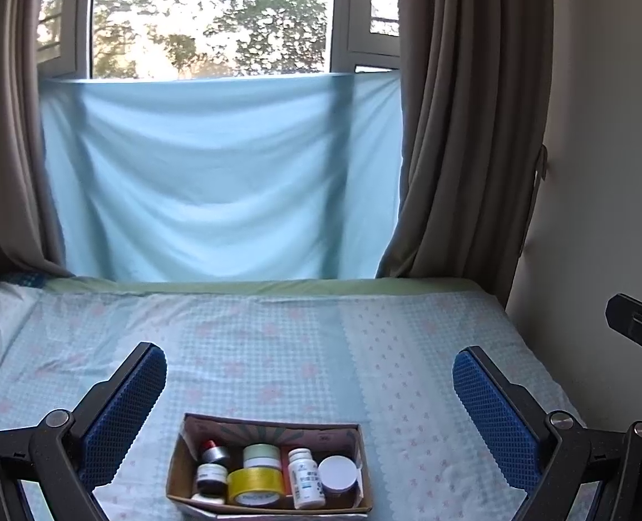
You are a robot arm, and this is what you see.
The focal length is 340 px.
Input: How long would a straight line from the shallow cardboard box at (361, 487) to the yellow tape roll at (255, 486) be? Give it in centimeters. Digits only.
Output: 16.9
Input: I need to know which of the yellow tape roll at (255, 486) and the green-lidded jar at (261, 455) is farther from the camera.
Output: green-lidded jar
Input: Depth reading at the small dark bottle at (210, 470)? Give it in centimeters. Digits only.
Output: 48.6
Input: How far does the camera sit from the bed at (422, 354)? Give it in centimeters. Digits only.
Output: 82.6
